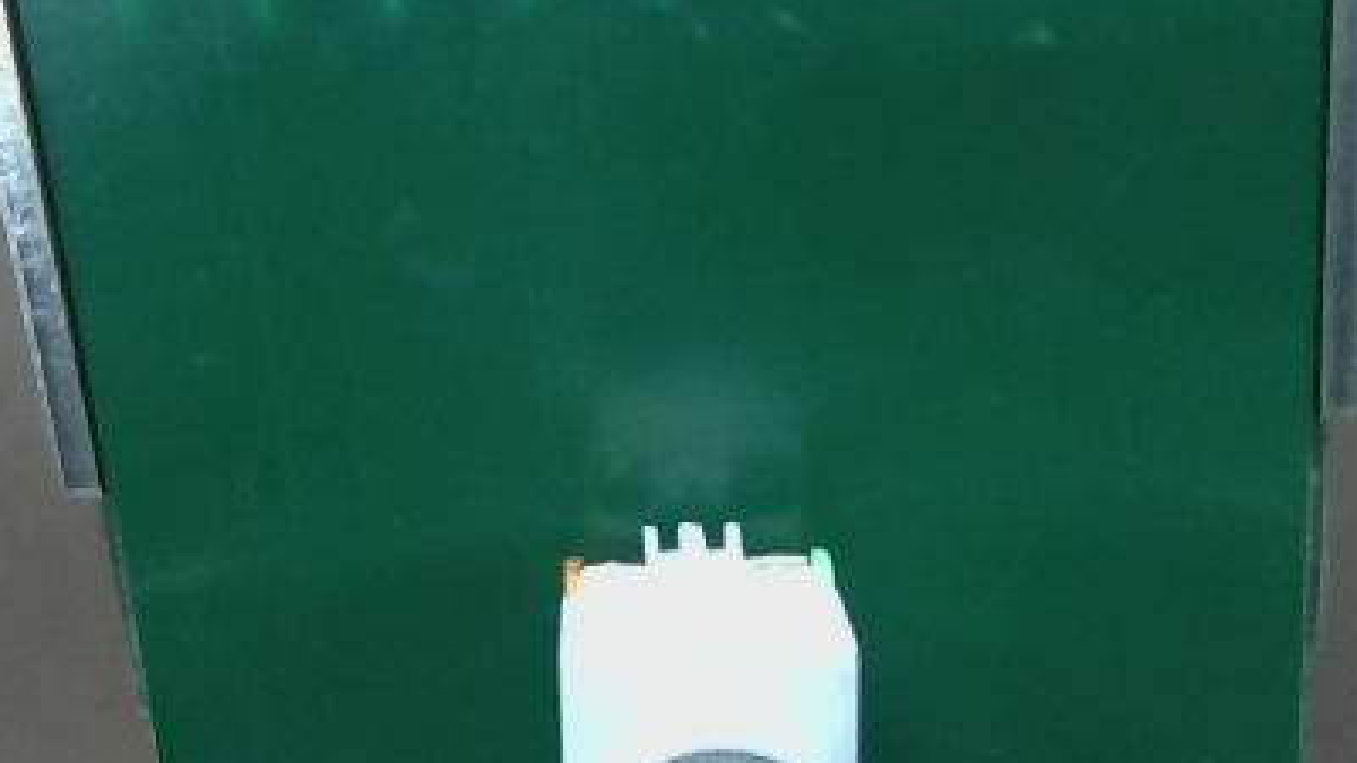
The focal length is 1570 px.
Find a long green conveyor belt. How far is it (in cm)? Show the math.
Location: (792, 154)
Endpoints: (109, 513), (1314, 397)
Apparent span = √((1314 - 109)² + (513 - 397)²) = 1211 px
Actual span ≈ 14.8 cm
Distance = focal length × actual span / apparent span = 1570 × 14.8 / 1211 = 19.2 cm
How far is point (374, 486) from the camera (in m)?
0.196
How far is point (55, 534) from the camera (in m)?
0.278
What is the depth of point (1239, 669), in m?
0.197
